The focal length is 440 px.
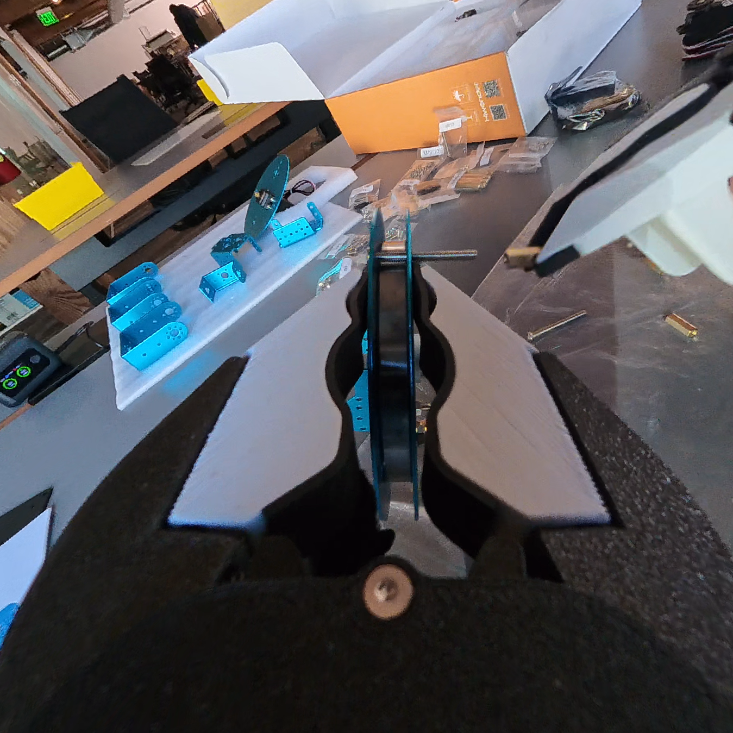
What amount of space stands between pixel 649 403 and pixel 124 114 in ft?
7.941

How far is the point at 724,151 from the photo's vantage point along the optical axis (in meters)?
0.111

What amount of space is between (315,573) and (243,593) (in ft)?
0.626

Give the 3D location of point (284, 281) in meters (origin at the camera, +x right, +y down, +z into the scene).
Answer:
(-0.085, -0.095, 0.465)

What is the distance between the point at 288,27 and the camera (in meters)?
0.772

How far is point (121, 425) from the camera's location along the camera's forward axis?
432 mm

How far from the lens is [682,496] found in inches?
2.63

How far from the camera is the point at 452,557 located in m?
0.217

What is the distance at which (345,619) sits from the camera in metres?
0.054

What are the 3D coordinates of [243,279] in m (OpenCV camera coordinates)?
(-0.136, -0.102, 0.492)

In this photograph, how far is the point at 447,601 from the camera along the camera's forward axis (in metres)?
0.054

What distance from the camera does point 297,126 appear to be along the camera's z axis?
1.250 metres

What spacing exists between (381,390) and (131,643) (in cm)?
8.2

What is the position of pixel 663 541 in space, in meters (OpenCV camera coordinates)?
(0.041, 0.024, 0.062)

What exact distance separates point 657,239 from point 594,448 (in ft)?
0.426

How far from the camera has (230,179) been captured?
1268 millimetres

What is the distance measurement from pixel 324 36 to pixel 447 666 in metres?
0.977

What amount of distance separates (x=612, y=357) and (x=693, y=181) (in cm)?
13.3
